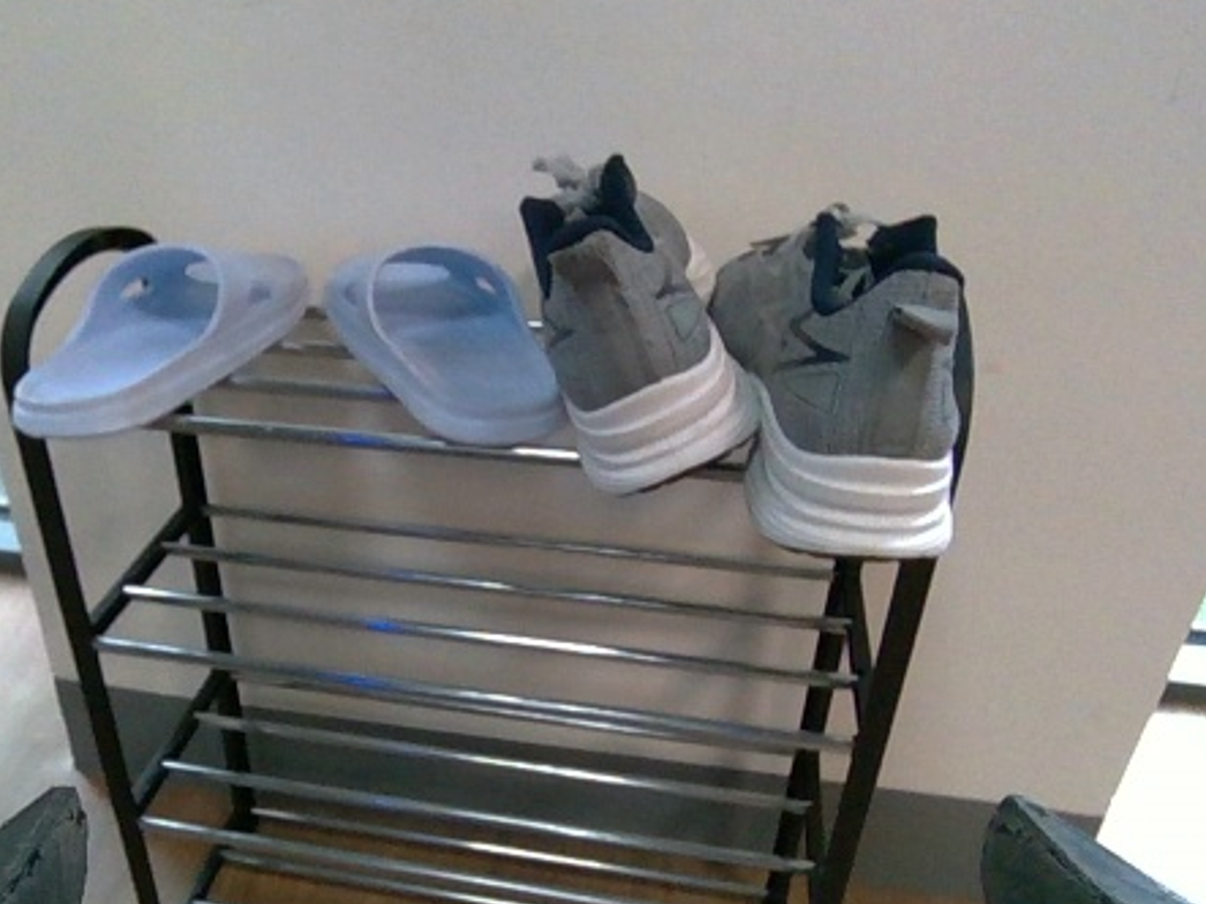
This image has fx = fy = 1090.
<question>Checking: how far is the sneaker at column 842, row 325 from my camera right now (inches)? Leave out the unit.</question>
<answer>16.1</answer>
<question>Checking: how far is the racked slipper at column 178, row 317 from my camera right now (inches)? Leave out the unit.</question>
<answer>23.3</answer>
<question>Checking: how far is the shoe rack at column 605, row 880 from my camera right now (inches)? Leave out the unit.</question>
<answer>36.8</answer>
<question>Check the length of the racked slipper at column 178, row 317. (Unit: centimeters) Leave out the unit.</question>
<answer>16.3</answer>
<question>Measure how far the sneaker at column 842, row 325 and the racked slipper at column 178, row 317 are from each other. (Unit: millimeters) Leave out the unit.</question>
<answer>352</answer>
